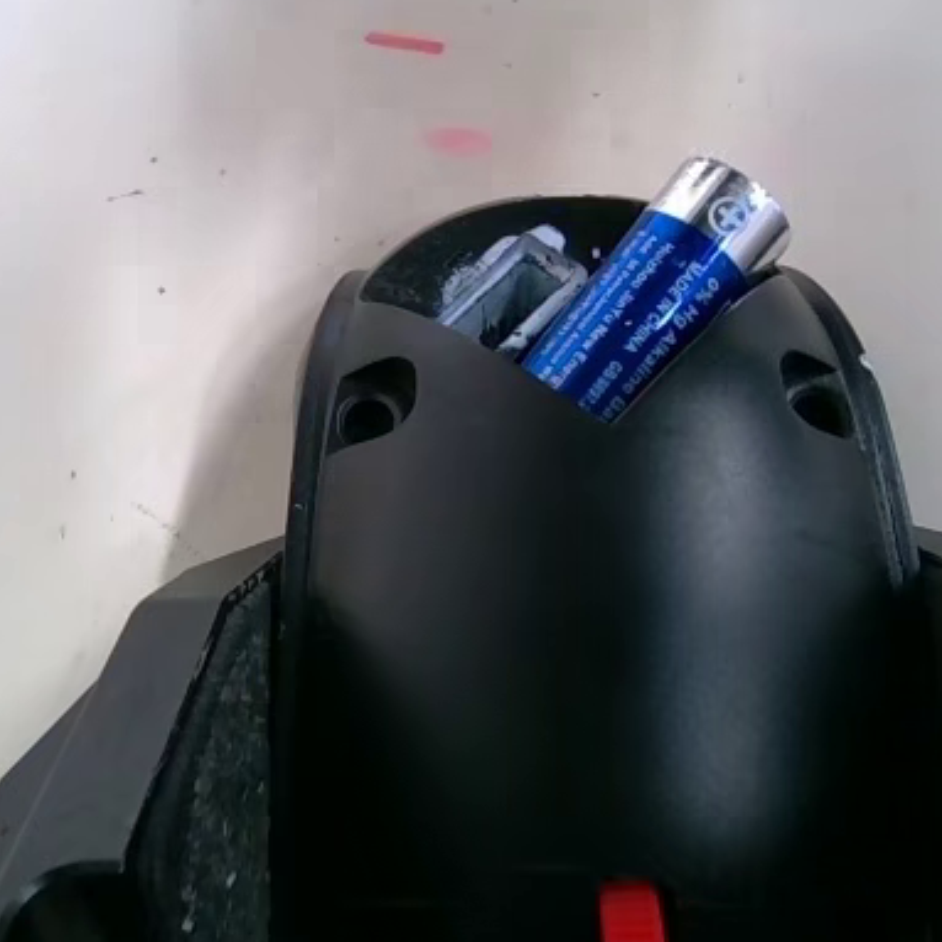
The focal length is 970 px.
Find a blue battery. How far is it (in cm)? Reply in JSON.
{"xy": [660, 291], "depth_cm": 9.0}
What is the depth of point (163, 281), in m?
0.12
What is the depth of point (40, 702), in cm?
10.2
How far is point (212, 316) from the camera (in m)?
0.12
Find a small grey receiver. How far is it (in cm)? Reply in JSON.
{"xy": [512, 291], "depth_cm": 9.8}
